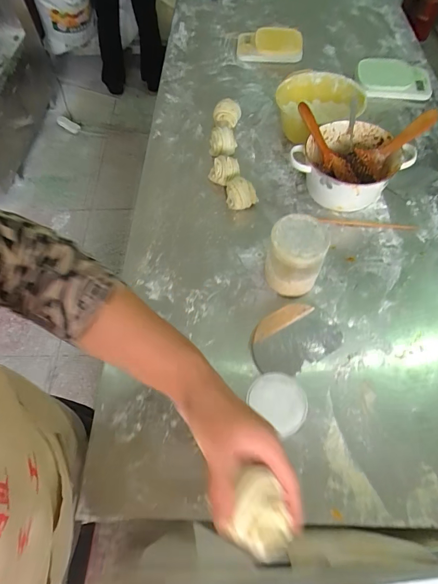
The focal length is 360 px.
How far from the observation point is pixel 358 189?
704 millimetres

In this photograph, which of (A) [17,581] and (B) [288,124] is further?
(B) [288,124]

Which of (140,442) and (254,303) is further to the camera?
(254,303)

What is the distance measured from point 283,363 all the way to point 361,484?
7.93 inches

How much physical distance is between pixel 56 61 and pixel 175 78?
1.771 metres

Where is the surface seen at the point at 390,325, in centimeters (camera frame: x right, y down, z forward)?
(30.3, 5.9, 64.1)

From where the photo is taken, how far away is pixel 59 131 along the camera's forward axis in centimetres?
206.9

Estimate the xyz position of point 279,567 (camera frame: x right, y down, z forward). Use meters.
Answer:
(0.074, 0.341, 0.449)

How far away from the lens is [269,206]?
2.614 feet

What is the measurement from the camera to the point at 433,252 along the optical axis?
0.716 m

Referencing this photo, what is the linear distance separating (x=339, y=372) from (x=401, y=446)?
135mm

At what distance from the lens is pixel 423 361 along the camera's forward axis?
23.70 inches

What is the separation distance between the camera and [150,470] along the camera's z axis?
0.530 metres

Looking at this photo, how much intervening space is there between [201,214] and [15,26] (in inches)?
75.16

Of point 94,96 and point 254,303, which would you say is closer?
point 254,303

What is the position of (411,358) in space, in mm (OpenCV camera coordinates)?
(320, 111, 605)

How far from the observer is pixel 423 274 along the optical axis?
694mm

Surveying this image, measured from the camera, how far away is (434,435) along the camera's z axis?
551mm

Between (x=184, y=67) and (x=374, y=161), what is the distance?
0.649 meters

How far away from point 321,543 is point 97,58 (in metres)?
2.746

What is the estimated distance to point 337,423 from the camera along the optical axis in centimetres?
56.0

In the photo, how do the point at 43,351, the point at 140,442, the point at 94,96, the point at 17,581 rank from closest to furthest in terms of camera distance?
1. the point at 17,581
2. the point at 140,442
3. the point at 43,351
4. the point at 94,96

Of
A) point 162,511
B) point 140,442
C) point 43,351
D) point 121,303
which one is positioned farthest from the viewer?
point 43,351
